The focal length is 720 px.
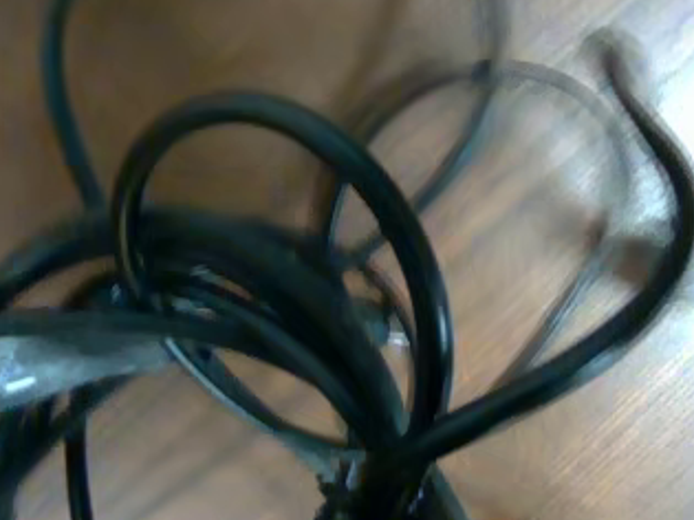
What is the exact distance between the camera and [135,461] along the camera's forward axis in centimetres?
17.2

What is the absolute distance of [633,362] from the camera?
7.52 inches

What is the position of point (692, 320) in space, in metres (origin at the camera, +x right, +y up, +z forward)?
(0.097, -0.017, 0.192)

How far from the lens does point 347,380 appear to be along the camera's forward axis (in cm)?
11.5

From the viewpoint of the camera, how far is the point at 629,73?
0.586ft

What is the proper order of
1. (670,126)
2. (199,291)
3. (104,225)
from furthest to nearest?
(670,126), (104,225), (199,291)

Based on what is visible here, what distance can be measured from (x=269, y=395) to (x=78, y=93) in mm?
80

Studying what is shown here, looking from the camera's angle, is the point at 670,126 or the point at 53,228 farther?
the point at 670,126

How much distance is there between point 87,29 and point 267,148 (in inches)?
1.76

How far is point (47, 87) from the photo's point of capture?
0.517 feet

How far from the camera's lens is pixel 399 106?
17.0 centimetres

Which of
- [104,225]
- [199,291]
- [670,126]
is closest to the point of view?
[199,291]

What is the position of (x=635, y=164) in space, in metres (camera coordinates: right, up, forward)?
(0.076, 0.025, 0.183)

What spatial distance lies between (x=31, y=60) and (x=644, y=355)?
6.57 inches

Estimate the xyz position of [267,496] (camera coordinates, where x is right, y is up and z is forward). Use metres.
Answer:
(-0.020, -0.059, 0.179)

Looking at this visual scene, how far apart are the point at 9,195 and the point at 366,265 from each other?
0.080m

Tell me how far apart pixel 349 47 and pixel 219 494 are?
112 mm

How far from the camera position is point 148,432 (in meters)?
0.172

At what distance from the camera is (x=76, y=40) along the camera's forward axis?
157mm

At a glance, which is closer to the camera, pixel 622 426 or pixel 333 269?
pixel 333 269

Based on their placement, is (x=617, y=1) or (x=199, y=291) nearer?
(x=199, y=291)

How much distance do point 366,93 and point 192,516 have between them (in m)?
0.111

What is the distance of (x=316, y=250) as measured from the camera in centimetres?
17.0
